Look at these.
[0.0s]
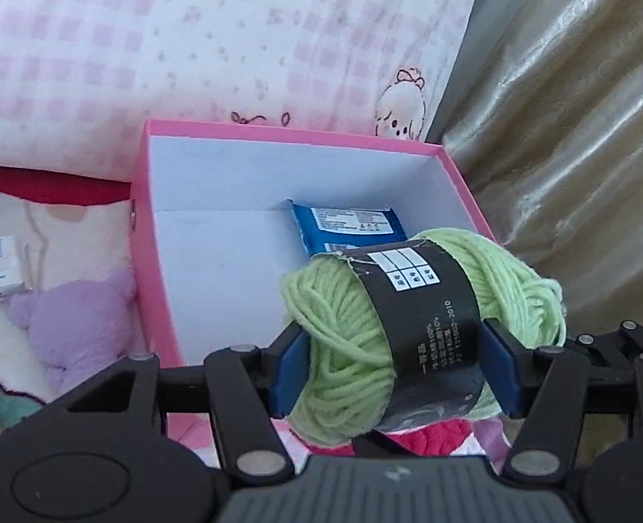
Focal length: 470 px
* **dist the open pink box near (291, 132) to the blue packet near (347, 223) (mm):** 125
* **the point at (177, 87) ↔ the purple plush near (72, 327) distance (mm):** 199
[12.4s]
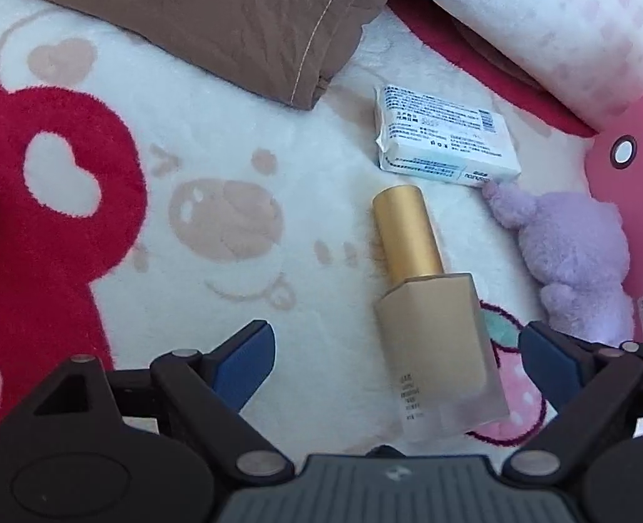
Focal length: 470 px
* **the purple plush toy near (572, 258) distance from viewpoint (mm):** 210
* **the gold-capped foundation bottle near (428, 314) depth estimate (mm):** 177
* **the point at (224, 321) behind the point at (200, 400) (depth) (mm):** 88
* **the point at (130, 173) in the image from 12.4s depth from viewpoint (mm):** 179
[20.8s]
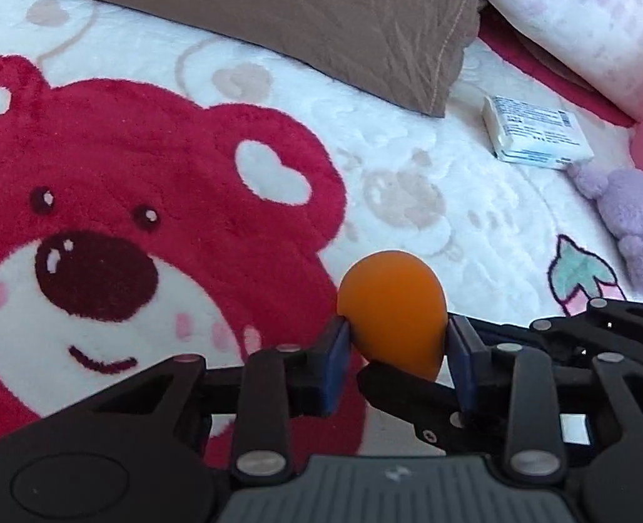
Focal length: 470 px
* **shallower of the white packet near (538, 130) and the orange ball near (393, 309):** orange ball
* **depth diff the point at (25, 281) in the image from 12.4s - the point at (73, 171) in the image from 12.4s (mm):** -23
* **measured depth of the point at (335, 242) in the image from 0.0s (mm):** 430
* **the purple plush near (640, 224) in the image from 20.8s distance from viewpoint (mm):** 259
